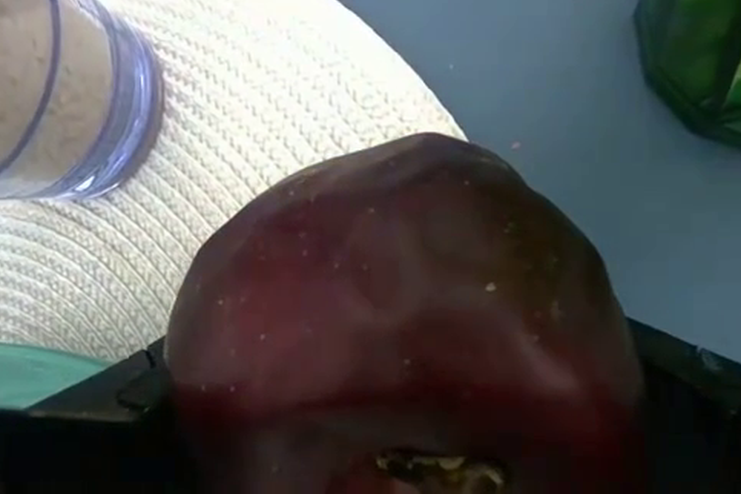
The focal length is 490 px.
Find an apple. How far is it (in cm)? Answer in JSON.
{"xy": [395, 324], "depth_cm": 5.7}
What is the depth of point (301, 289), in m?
0.061
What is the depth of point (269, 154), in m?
0.143
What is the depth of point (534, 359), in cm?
5.5
